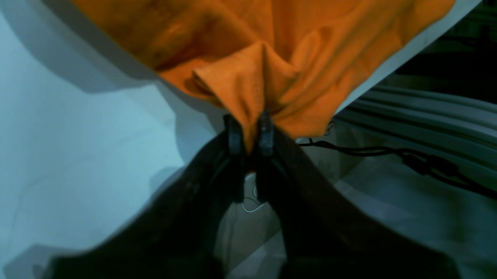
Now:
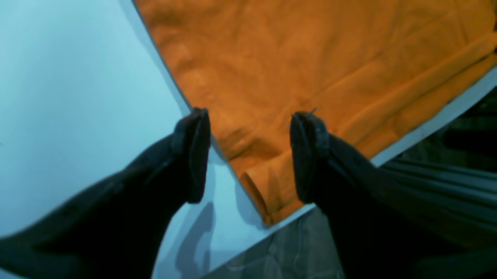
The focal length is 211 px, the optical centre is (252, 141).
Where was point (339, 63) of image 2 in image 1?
out of view
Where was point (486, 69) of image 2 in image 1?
out of view
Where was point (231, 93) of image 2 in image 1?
out of view
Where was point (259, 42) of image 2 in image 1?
out of view
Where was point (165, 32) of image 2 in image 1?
out of view
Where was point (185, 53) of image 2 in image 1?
out of view
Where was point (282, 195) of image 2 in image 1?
hidden
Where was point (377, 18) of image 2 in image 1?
out of view
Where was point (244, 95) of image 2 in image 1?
out of view
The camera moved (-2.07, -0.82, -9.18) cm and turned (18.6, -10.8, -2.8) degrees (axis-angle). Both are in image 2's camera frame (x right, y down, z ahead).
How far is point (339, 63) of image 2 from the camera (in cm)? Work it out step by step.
Same point in image 1: out of view, so can't triangulate
Depth by eye ≈ 21.9 cm
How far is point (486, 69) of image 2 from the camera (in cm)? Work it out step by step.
Same point in image 1: out of view, so can't triangulate
Depth by eye ≈ 27.8 cm
